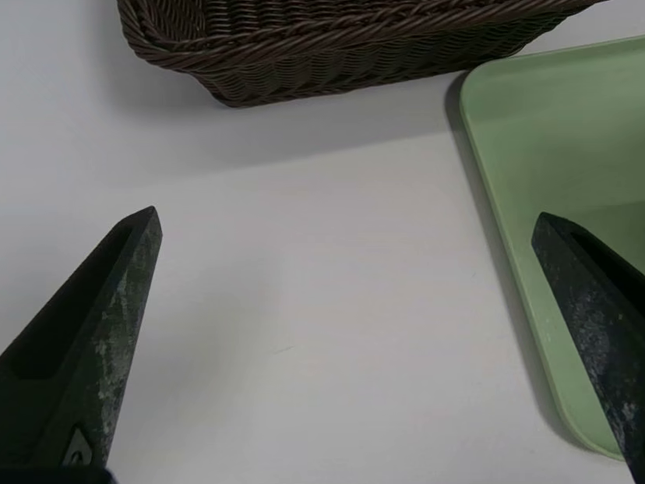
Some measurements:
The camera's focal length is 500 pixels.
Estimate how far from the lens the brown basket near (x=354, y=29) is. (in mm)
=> 268 millimeters
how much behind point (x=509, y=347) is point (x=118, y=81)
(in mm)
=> 79 millimeters
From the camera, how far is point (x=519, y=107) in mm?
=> 363 millimeters
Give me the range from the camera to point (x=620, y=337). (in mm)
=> 90 millimeters
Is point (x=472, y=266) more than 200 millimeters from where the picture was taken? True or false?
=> true
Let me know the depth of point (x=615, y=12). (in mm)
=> 394 millimeters
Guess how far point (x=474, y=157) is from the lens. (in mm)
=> 353 millimeters
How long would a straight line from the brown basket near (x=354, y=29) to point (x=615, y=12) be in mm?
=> 254 millimeters
